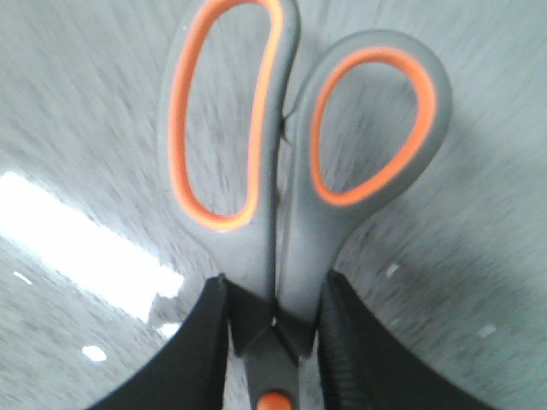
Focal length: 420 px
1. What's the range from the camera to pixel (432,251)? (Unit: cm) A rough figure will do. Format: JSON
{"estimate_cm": 19}
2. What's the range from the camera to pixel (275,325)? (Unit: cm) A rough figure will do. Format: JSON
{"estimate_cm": 11}
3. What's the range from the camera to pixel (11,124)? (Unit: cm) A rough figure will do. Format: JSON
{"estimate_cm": 19}
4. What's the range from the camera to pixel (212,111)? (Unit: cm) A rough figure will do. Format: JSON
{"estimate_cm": 19}
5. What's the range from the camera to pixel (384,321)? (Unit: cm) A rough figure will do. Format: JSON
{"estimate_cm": 19}
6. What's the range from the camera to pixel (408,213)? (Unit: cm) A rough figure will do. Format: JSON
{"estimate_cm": 19}
